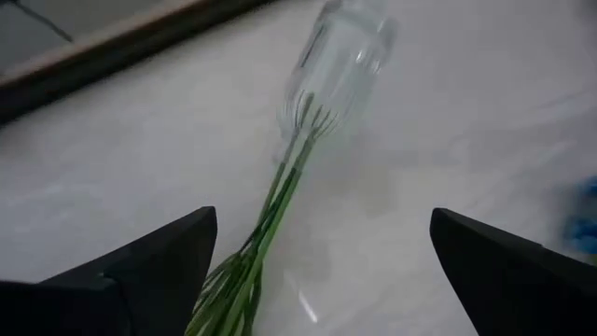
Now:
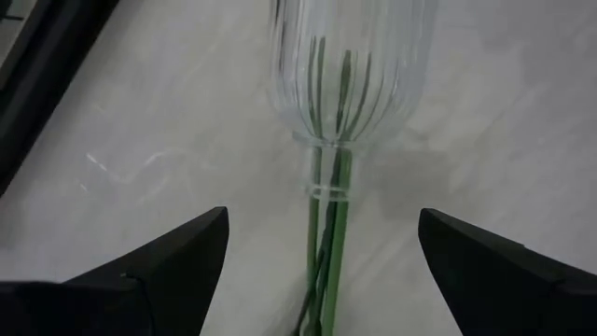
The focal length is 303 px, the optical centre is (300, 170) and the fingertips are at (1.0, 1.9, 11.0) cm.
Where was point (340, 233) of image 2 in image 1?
[288, 195]
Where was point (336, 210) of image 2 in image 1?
[291, 179]
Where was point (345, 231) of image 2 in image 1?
[292, 194]
